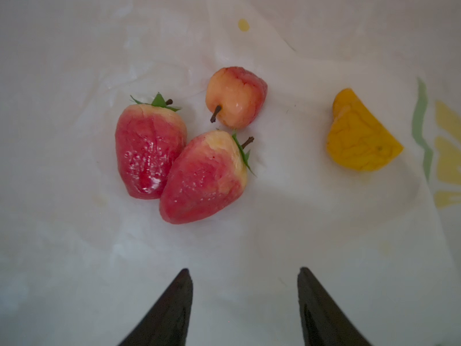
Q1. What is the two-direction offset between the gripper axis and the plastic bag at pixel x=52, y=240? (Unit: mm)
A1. left by 153 mm; down by 31 mm

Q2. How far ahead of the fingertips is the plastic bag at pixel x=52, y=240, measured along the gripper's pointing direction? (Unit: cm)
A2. approx. 5 cm

